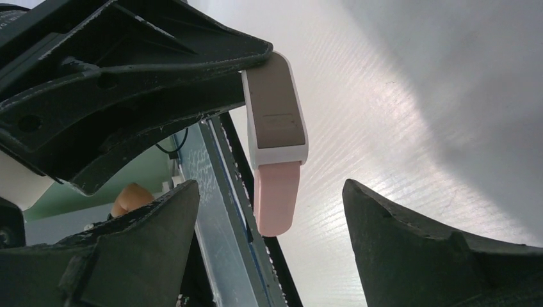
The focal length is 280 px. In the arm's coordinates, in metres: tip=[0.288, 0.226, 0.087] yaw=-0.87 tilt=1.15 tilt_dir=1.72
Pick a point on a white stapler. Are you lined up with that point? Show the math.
White stapler: at (277, 128)
Spot straight below the gripper: (270, 185)
Offset right in the image ≈ 0.006 m
Offset up in the image ≈ 0.035 m
Image right, in the arm's axes = (cos(yaw), sin(yaw)) = (cos(-0.87), sin(-0.87)) = (0.645, -0.764)
Image up, in the arm's axes = (-sin(yaw), cos(yaw)) = (0.764, 0.645)
Move = offset right × image right + offset up × image up = 0.006 × (0.645, -0.764) + 0.035 × (0.764, 0.645) = (0.031, 0.018) m
Goal = tip + move = (0.288, 0.226) + (0.031, 0.018) = (0.319, 0.244) m
Distance to move = √(0.031² + 0.018²) = 0.036 m
Lined up (within 0.02 m)? 0.036 ≥ 0.02, so no
